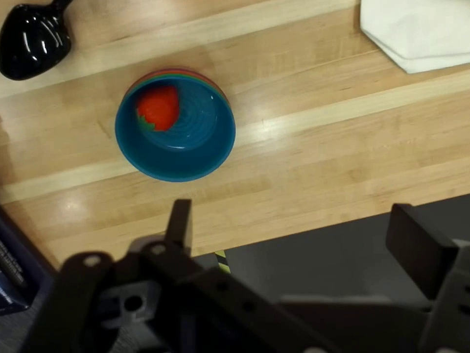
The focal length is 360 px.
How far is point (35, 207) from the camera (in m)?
0.473
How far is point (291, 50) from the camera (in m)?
0.392
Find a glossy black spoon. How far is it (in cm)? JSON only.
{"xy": [33, 41], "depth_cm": 33.4}
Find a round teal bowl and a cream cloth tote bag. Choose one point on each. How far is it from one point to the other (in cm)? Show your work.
Round teal bowl: at (177, 164), depth ≈ 41.9 cm
Cream cloth tote bag: at (446, 34), depth ≈ 39.4 cm
Gap in the image plane ≈ 33.0 cm
Depth gap = 41.9 − 39.4 = 2.5 cm
Straight-line distance = √(gap in the image plane² + depth gap²) = √(33.0² + 2.5²) = 33.1 cm
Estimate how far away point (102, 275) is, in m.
0.099
